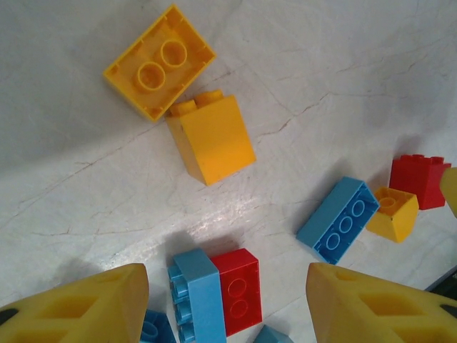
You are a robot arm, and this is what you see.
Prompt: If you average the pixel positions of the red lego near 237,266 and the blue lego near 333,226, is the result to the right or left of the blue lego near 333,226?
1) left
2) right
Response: 1)

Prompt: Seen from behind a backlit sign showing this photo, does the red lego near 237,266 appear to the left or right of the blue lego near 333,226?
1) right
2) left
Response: 1)

